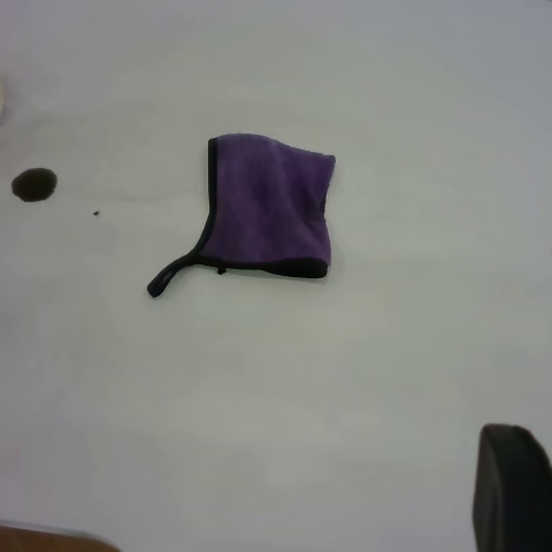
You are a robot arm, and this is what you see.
(1) width check, the stain vs 60 millimeters: is it wider
(1) No (2) Yes
Solution: 1
(2) Tell me the distance between the rag at (270, 206) and the stain at (36, 183).
(1) 125 millimeters (2) 198 millimeters (3) 79 millimeters
Solution: 2
(3) i need the depth for the stain
(1) 1350 millimeters (2) 890 millimeters (3) 387 millimeters (4) 587 millimeters
Solution: 4
